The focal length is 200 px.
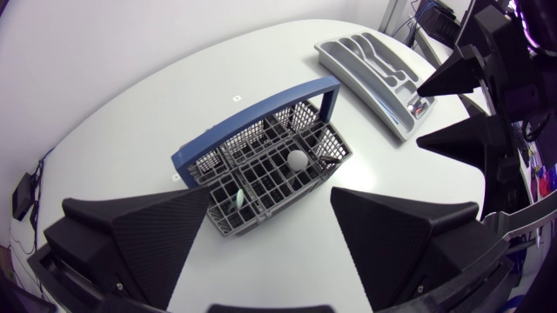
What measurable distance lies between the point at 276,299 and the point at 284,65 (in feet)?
1.861

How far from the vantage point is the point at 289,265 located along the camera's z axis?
0.980 feet

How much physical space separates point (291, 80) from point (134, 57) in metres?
0.478

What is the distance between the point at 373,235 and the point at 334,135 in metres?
0.238

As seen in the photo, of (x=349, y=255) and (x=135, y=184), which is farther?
(x=135, y=184)

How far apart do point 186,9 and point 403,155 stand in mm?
708

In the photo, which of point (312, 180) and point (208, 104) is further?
point (208, 104)

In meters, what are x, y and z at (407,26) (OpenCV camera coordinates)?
(1.050, -0.882, 1.041)

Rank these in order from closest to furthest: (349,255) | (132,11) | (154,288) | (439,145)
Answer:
(154,288) < (439,145) < (349,255) < (132,11)

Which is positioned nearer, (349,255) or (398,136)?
(349,255)

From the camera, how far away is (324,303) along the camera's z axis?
10.22 inches

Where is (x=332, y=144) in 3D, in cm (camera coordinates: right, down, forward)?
(9.2, 0.4, 28.5)

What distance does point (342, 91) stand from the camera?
0.496 metres

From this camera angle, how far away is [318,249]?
1.026 feet

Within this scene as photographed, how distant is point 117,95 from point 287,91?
61.4 centimetres

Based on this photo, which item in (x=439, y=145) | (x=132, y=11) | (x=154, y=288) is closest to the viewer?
(x=154, y=288)

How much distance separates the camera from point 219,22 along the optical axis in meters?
0.546

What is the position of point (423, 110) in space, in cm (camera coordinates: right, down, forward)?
(47.2, -9.6, 47.0)

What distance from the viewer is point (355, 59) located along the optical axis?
0.500m

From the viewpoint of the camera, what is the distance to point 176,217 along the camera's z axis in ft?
0.227

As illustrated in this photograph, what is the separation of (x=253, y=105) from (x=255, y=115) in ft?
0.039

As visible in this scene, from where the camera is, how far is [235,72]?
0.520 metres

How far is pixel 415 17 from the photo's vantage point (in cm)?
86.0
